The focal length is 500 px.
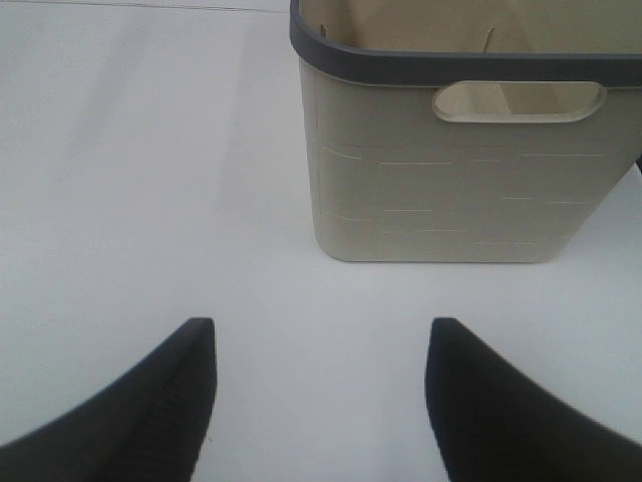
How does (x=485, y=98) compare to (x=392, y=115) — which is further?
(x=485, y=98)

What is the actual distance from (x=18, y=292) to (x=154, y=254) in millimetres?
92

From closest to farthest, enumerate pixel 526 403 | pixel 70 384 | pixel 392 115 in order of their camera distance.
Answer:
pixel 526 403
pixel 392 115
pixel 70 384

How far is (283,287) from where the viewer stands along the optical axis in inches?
14.03

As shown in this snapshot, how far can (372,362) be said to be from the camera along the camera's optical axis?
1.060 ft

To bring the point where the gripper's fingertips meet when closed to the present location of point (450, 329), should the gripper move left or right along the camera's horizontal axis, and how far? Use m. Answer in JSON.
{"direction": "right", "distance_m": 0.028}

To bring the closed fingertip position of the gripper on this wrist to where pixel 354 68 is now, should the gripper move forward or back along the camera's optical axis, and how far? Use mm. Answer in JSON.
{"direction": "forward", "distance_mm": 105}

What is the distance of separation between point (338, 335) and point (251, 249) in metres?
0.095

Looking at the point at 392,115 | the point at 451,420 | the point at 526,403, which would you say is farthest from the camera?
the point at 392,115

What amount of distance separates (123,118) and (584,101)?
0.381m

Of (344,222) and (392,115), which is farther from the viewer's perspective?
(344,222)

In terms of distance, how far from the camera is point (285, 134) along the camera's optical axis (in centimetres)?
46.0

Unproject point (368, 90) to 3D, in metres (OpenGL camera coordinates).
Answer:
(0.022, 0.062, -0.236)

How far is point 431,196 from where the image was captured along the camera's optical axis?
301mm

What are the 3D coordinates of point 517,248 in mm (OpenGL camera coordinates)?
(136, -17, -351)

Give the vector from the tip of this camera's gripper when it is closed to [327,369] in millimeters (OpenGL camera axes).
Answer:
(4, -61, -199)

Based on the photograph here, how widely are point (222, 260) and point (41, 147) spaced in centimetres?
20.6

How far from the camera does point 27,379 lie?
12.26 inches

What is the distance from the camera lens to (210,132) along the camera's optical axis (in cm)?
45.8

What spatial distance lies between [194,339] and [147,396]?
0.80 inches

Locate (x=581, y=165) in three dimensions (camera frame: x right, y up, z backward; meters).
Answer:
(0.142, 0.032, -0.276)

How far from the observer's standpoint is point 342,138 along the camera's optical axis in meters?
0.265

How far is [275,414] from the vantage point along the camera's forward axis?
301 millimetres

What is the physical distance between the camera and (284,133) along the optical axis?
0.461 m

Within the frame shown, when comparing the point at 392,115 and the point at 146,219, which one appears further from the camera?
the point at 146,219

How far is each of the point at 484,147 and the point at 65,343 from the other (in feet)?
0.930

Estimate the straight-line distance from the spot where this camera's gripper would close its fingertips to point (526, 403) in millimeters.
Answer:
51
